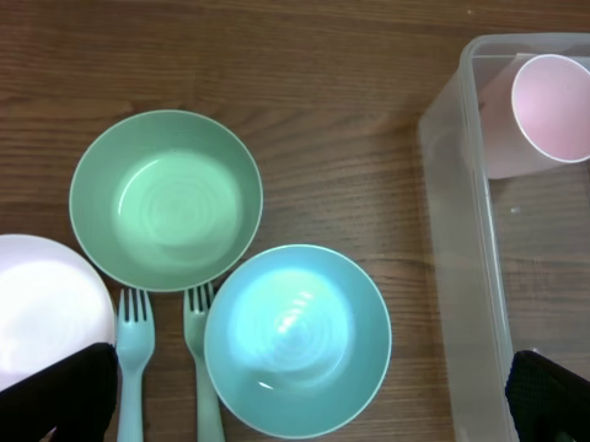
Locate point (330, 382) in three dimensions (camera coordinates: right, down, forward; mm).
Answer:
(26, 117, 287)

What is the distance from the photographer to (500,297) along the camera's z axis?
221 mm

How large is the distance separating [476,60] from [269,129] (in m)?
0.159

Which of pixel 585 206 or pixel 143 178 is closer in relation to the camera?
pixel 143 178

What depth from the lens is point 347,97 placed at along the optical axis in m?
0.339

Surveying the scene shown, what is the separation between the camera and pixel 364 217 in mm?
321

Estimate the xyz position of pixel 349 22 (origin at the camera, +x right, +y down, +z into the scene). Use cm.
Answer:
(4.9, -17.7, 35.3)

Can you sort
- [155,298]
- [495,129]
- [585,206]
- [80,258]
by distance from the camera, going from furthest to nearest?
1. [585,206]
2. [155,298]
3. [495,129]
4. [80,258]

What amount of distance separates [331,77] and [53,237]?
0.816 feet

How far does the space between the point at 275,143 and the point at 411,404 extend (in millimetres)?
229

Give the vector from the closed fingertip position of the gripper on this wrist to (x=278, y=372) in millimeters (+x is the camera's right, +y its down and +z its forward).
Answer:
(-16, 76, 195)

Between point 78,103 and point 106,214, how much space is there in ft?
0.314

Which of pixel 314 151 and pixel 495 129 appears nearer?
pixel 495 129

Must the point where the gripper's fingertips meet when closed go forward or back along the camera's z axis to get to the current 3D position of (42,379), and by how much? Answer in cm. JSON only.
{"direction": "back", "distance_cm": 2.0}

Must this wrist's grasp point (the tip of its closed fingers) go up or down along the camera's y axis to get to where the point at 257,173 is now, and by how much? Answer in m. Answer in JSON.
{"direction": "up", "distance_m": 0.066}

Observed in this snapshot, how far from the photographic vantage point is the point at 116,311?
0.287 meters

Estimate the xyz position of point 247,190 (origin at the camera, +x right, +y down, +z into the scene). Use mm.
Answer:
(-34, -22, 291)

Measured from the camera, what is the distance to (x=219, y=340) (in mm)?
268

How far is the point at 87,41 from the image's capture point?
323mm

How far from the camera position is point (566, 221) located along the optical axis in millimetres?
341

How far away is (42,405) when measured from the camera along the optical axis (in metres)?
0.072

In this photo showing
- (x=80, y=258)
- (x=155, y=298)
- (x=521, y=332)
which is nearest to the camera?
(x=80, y=258)

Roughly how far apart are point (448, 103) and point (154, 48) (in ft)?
0.770

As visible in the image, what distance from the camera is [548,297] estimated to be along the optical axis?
1.069 ft

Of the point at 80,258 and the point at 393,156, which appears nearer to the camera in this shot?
the point at 80,258

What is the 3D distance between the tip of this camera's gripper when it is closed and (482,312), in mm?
182

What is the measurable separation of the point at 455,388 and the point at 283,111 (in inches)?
10.04
